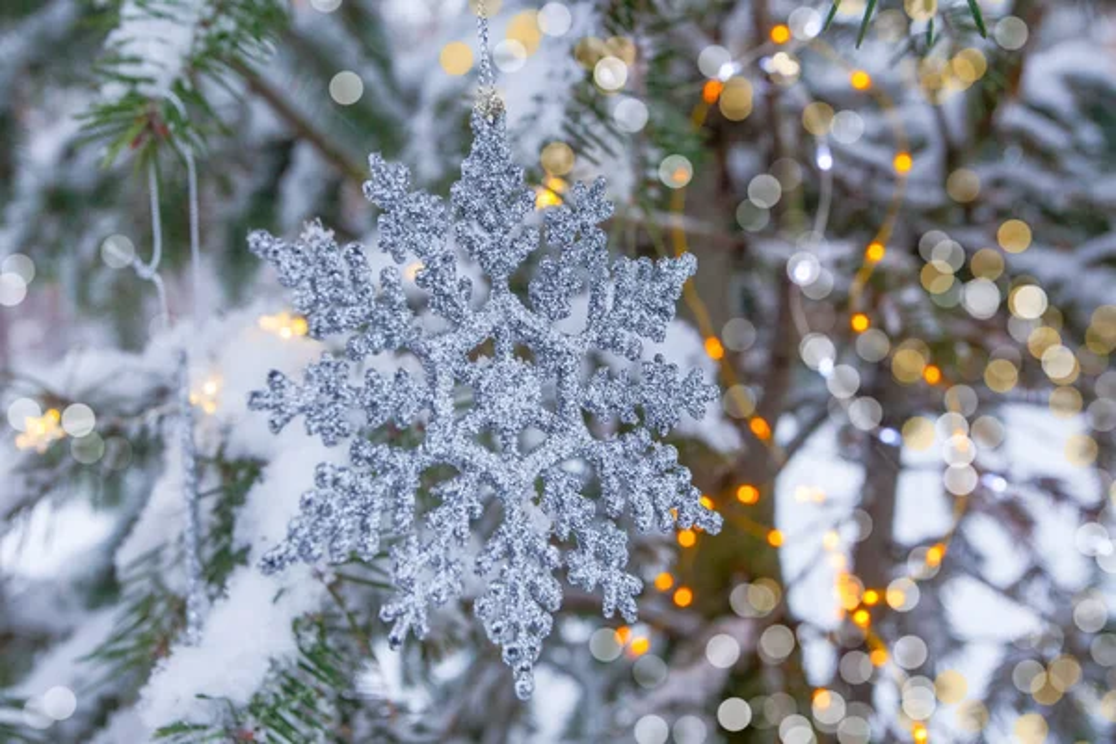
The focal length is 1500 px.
(1) i wonder if the snowflake ornament located at (490, 400) is wider than 10 cm
Solution: No.
